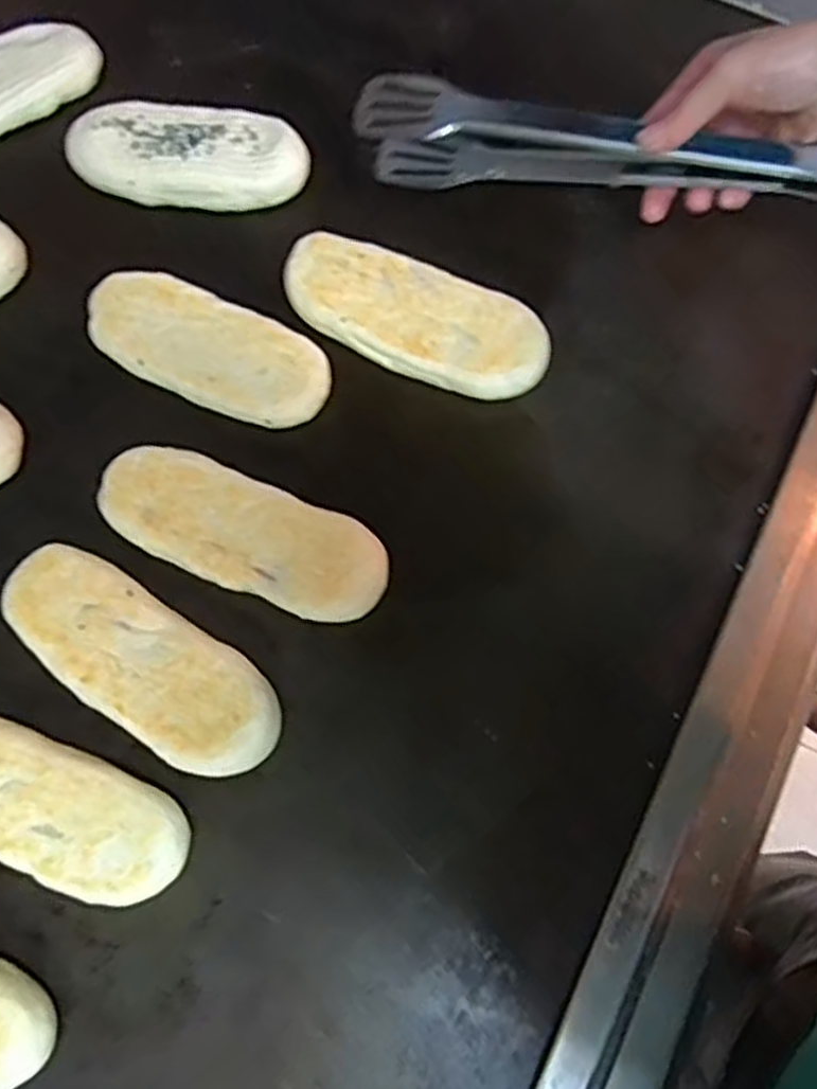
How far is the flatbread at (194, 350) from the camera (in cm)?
49.3
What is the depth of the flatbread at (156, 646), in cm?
43.5
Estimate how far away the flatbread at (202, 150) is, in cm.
52.8
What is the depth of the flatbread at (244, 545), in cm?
45.7
